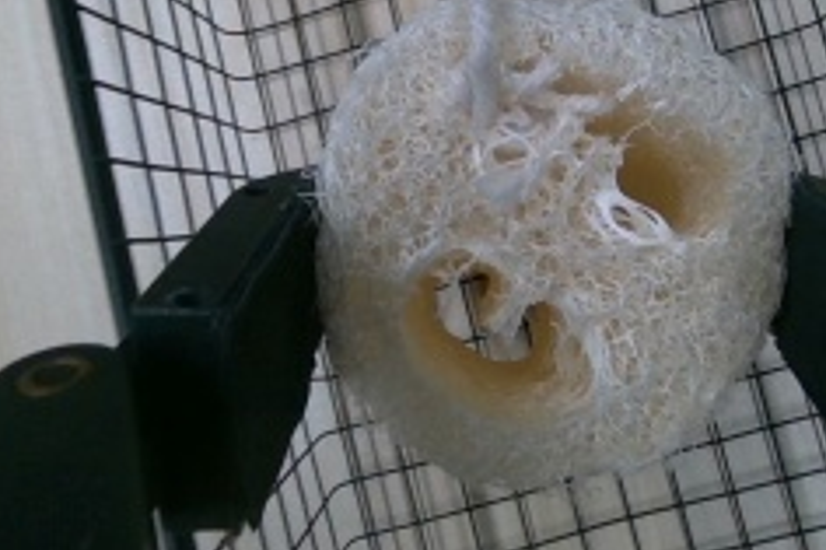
How wide is the pale loofah sponge, for grasping purposes? 5.6 cm
Compute the depth of the pale loofah sponge in camera coordinates. 8.6 cm
